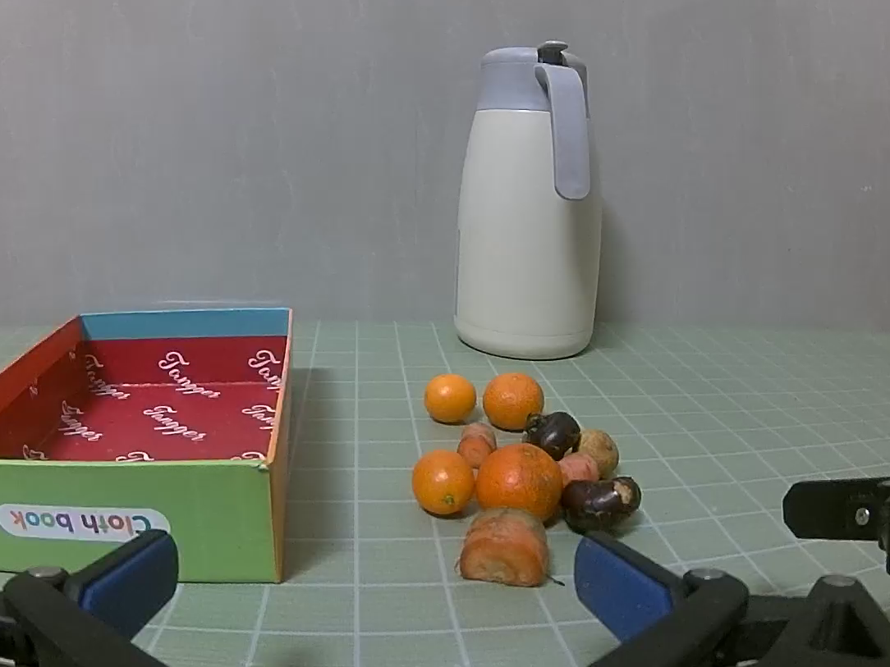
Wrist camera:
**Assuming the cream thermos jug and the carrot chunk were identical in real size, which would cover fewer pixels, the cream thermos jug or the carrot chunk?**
The cream thermos jug.

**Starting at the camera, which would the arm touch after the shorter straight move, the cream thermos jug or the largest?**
The largest.

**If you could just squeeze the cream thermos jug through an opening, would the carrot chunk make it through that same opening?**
Yes.

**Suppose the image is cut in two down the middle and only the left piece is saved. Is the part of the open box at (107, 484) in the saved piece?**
Yes.

